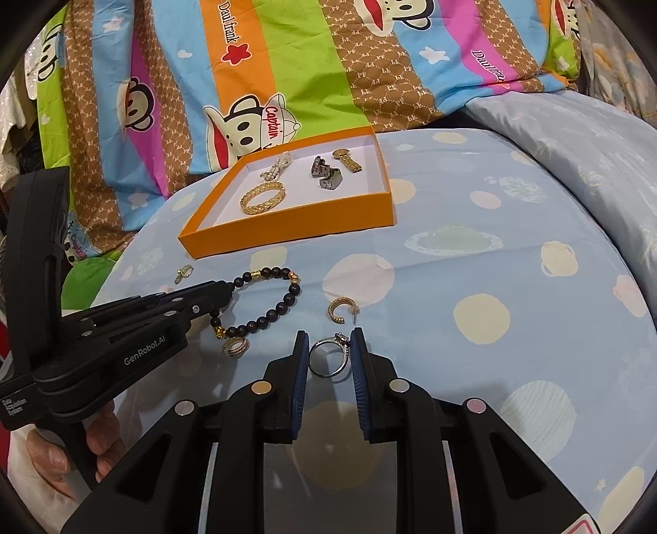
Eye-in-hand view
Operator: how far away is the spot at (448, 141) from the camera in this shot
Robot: In camera coordinates, the spot at (448, 141) has a depth of 0.29 m.
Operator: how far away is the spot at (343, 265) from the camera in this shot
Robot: In camera coordinates, the spot at (343, 265) has a depth of 0.18 m.
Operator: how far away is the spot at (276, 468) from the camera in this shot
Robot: In camera coordinates, the spot at (276, 468) has a depth of 0.10 m.
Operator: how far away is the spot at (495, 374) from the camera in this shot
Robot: In camera coordinates, the spot at (495, 374) has a depth of 0.10 m.
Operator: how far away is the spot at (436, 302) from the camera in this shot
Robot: In camera coordinates, the spot at (436, 302) has a depth of 0.14 m.
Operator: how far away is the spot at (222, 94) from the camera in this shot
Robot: In camera coordinates, the spot at (222, 94) has a depth of 0.41 m.
